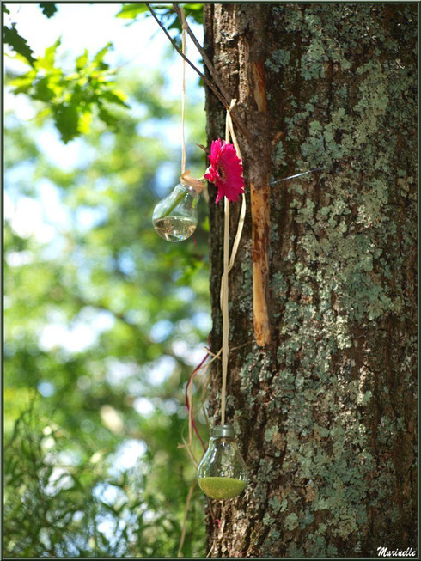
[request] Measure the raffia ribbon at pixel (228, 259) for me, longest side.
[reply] Maybe 16.6 inches.
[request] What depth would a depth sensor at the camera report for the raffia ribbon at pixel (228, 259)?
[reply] The raffia ribbon at pixel (228, 259) sits about 45.7 inches away.
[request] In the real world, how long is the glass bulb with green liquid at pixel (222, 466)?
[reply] Maybe 3.5 inches.
